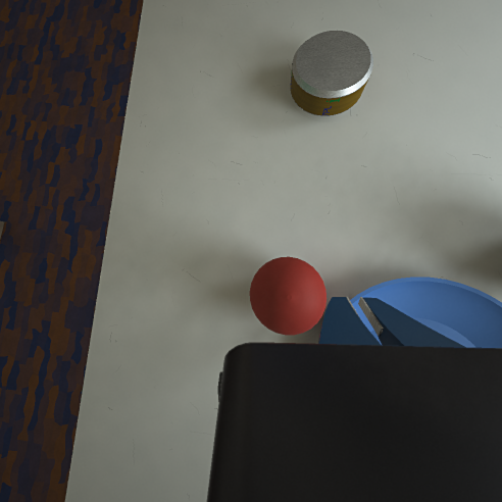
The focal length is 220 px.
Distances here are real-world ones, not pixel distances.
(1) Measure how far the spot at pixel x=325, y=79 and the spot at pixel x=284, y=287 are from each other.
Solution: approximately 22.0 centimeters
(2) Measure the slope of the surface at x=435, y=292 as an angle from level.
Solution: approximately 29 degrees
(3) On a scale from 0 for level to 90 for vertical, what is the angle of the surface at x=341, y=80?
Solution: approximately 0 degrees
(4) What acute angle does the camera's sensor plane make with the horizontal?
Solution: approximately 10 degrees
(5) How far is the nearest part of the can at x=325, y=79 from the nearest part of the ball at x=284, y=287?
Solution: approximately 17.3 centimeters
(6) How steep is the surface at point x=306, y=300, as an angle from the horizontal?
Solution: approximately 23 degrees
